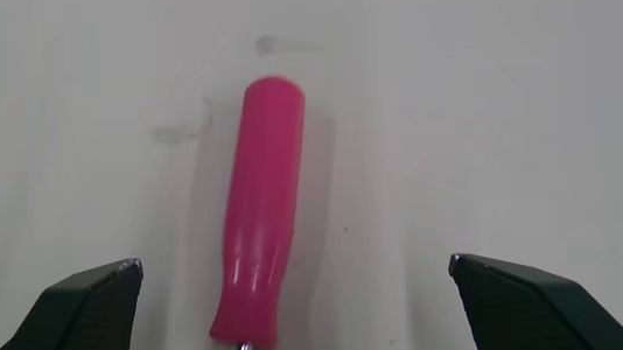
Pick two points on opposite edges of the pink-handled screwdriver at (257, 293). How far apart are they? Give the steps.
Real span ~ 1.5 cm
Endpoints: (222, 288), (278, 296)
Span in pixels = sqrt((278 - 222)**2 + (296 - 288)**2) = 57 px
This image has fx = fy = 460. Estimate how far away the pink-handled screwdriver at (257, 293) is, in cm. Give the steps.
Distance = focal length * real span / span in pixels = 460 * 1.5 / 57 = 12.1 cm
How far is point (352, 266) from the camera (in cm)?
13.4
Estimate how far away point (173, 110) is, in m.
0.164
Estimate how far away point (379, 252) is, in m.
0.135
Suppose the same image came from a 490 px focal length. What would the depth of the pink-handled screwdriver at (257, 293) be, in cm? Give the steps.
Distance = focal length * real span / span in pixels = 490 * 1.5 / 57 = 12.9 cm
